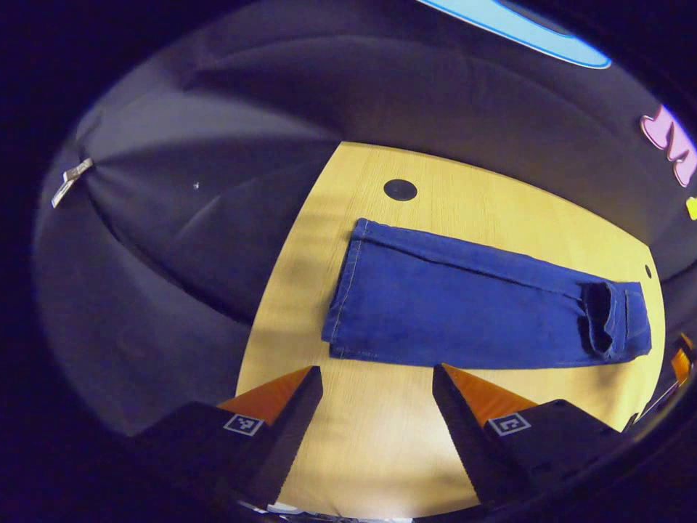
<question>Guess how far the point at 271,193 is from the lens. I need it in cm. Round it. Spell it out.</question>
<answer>Forty-six centimetres.</answer>
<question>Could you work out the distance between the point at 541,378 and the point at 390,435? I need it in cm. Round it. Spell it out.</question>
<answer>Twenty-two centimetres.</answer>
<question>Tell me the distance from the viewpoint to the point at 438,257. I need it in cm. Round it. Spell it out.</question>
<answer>Twenty-eight centimetres.</answer>
